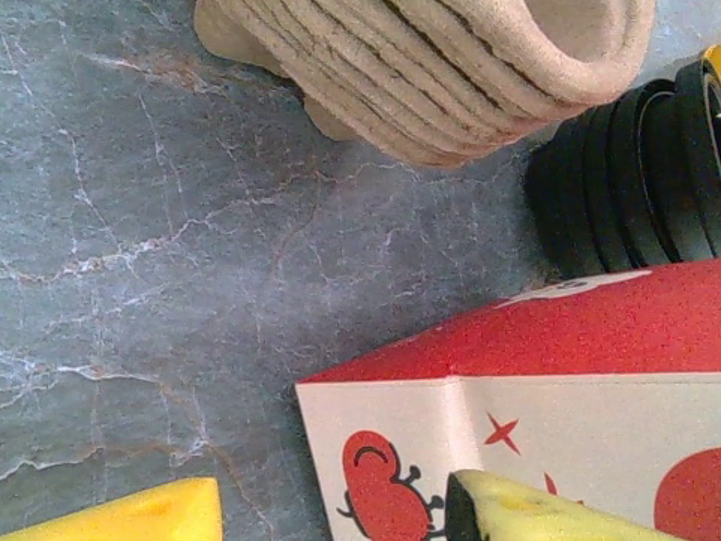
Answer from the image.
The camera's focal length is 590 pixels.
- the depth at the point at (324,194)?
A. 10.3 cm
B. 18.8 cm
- B
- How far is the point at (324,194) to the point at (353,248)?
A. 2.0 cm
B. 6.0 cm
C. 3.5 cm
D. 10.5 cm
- A
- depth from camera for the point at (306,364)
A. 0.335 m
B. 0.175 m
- B
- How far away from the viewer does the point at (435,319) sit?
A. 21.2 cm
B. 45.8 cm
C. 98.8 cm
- A
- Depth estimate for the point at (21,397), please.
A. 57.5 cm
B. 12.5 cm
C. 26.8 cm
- B
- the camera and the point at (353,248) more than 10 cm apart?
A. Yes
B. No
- A
